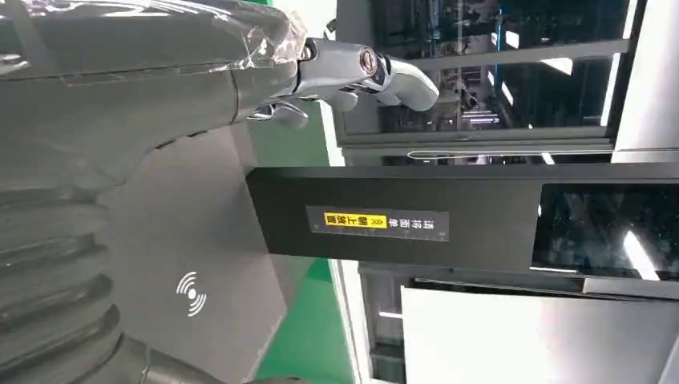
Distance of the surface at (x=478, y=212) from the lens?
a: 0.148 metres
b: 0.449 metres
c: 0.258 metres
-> b
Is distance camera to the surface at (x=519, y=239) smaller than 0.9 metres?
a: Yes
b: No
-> a
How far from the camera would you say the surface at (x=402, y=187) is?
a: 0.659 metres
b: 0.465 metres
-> b
